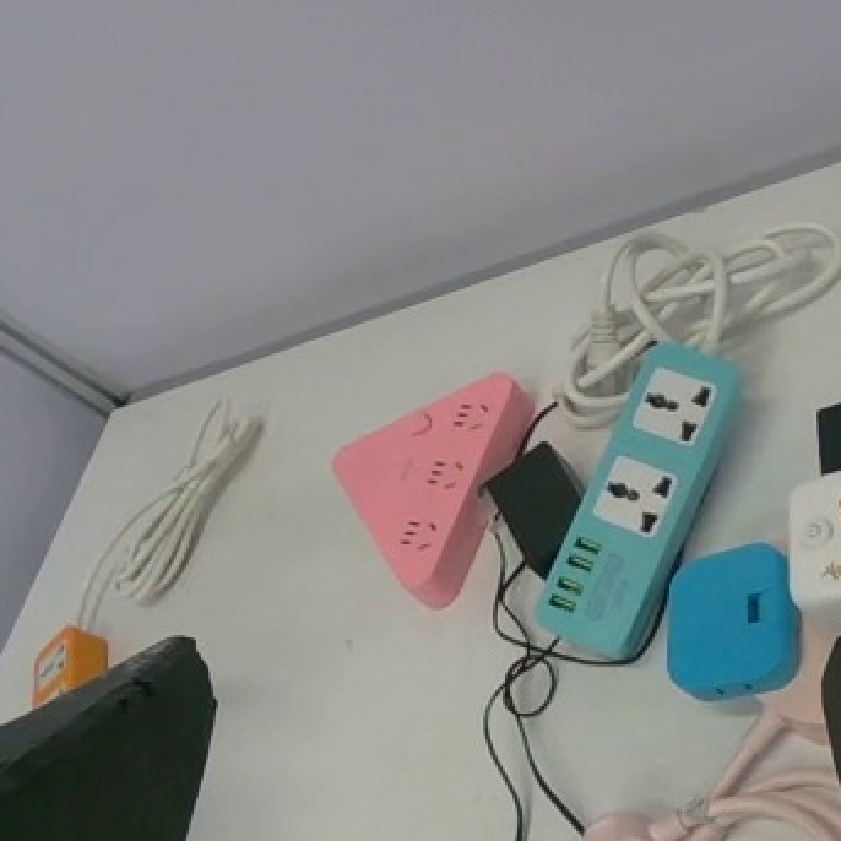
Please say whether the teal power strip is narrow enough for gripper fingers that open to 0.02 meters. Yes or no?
No

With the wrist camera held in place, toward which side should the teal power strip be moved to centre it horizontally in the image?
left

